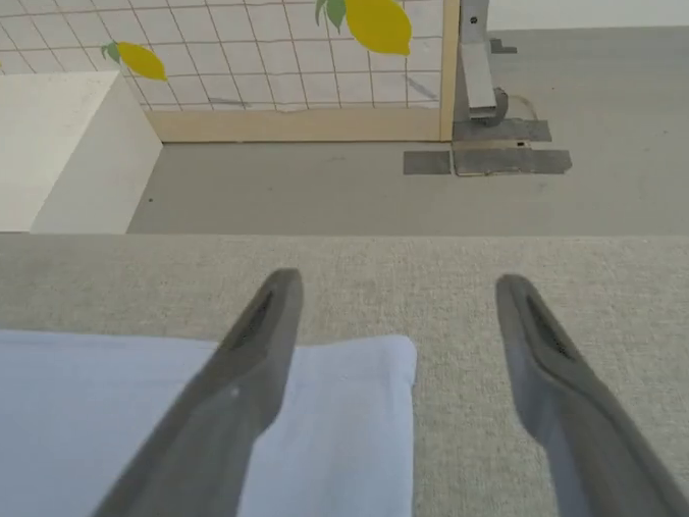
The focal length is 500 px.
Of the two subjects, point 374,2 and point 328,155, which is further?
point 328,155

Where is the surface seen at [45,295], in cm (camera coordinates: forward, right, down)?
(25.2, -14.4, 1.8)

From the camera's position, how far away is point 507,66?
88.5 centimetres

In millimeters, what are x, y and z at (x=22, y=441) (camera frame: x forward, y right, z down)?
(203, -124, 71)

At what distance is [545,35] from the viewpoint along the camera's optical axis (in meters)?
0.82

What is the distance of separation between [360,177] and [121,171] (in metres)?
0.35

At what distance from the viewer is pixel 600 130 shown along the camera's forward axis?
772mm

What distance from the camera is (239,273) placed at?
250mm

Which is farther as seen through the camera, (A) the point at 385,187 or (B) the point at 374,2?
(A) the point at 385,187

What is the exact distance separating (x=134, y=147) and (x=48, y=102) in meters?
0.12

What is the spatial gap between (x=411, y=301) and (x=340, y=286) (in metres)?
0.03

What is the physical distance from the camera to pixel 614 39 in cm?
81.0

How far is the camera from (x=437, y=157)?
77.1 cm

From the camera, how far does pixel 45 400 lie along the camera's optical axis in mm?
213

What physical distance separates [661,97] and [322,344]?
85.9cm

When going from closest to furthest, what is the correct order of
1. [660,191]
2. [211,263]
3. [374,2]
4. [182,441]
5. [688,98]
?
[182,441], [211,263], [374,2], [660,191], [688,98]

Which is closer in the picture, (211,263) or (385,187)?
(211,263)

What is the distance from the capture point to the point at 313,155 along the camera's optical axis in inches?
31.94

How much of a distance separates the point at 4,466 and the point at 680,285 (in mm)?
291

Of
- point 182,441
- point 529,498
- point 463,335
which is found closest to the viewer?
point 182,441

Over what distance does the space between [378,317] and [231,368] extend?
0.14 m

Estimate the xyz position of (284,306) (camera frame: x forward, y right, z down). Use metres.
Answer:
(0.098, -0.011, 0.009)

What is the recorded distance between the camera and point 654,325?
20.7 cm
